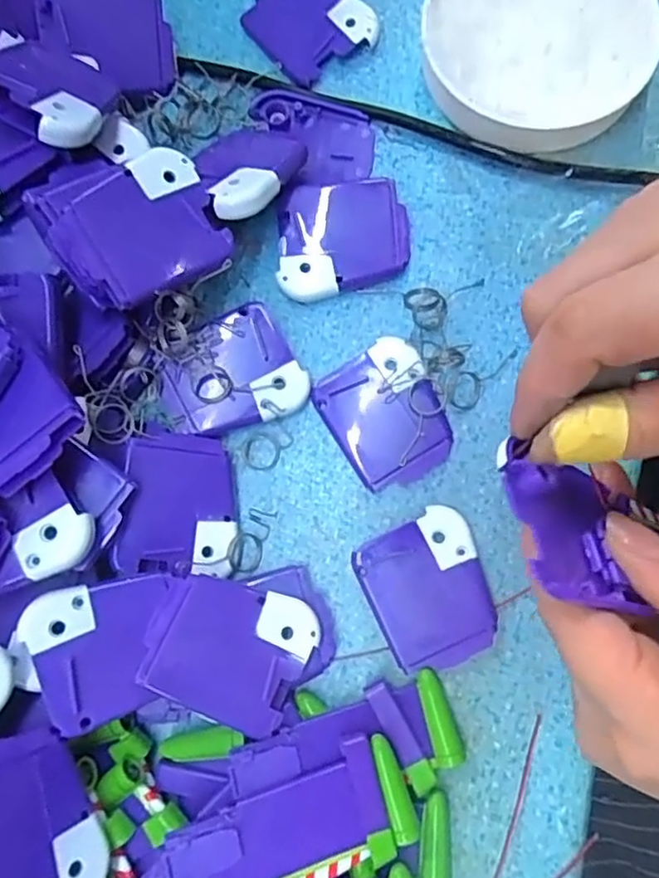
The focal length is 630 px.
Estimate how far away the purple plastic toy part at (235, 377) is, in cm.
28.3
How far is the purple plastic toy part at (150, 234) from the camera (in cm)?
25.3
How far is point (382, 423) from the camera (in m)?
0.280
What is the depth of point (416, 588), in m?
0.269
